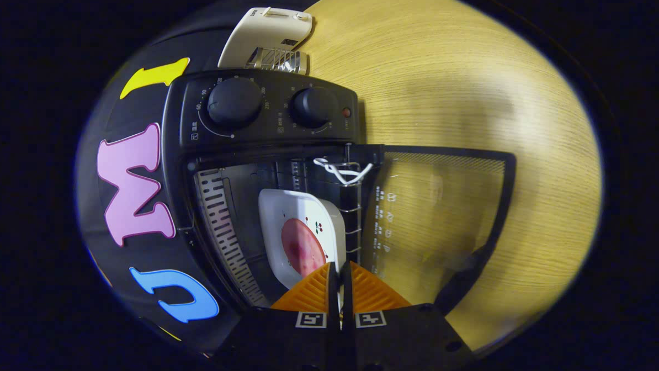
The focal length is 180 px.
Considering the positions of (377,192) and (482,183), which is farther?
(377,192)

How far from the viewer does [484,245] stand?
11.0 centimetres

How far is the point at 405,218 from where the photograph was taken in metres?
0.17

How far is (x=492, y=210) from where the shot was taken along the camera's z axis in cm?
10.7

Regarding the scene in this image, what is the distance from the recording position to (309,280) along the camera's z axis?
0.11m

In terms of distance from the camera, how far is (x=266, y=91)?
112 mm

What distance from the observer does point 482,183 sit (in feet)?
0.37

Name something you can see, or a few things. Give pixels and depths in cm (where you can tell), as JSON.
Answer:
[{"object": "wire rack", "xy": [354, 206]}, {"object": "white square plate", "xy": [293, 211]}, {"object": "wooden table", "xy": [469, 95], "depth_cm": 10.1}, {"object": "black toaster oven", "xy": [271, 115]}, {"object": "white appliance", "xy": [265, 37]}]

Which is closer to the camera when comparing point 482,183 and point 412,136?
point 482,183

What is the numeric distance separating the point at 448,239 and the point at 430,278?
5.9cm

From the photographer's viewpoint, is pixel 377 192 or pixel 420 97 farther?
pixel 377 192

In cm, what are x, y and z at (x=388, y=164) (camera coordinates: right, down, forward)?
(6.0, -2.5, 17.4)

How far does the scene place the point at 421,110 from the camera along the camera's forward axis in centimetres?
14.0

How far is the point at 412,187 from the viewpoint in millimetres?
160

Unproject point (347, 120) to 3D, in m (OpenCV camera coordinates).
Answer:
(0.016, -0.072, 0.160)

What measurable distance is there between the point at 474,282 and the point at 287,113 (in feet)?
0.85

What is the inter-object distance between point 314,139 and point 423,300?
0.792ft

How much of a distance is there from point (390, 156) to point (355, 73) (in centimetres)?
13.5
